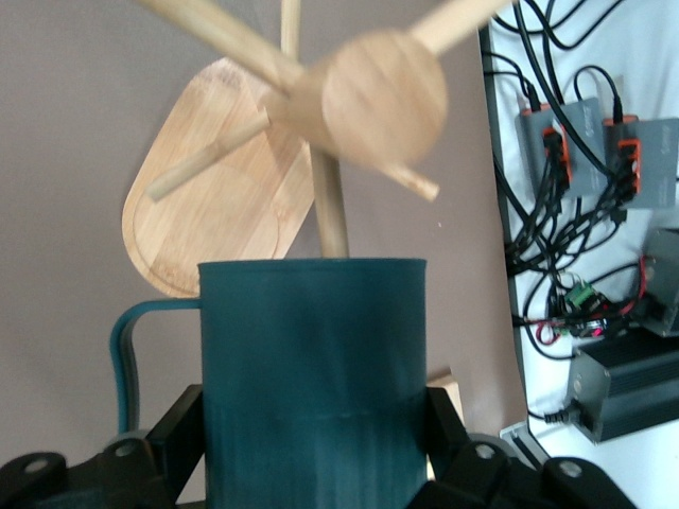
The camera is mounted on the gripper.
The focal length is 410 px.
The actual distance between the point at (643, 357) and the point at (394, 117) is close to 562 mm.
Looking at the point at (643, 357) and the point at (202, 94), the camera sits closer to the point at (202, 94).
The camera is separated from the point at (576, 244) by 456 mm.
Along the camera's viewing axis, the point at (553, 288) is 484 mm out.
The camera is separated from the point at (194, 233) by 348 mm.
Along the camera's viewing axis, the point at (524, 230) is 387 mm out.
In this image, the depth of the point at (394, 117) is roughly 75 mm.
